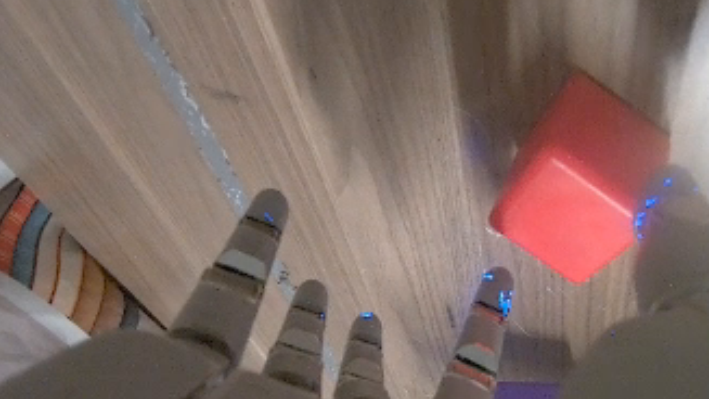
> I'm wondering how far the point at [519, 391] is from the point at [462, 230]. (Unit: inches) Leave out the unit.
3.9
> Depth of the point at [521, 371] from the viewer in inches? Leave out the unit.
11.3
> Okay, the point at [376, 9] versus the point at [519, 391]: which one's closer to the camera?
point at [376, 9]
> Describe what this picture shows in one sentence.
A robotic hand with its fingers spread reaches over a wooden surface toward a red block.
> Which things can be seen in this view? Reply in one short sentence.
A red block, a wooden surface, robot fingers and part of a striped, multicoloured item are in view.
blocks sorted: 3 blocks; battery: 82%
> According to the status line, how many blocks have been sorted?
3 blocks
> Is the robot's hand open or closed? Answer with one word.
Open
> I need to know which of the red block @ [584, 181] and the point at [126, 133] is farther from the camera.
point at [126, 133]
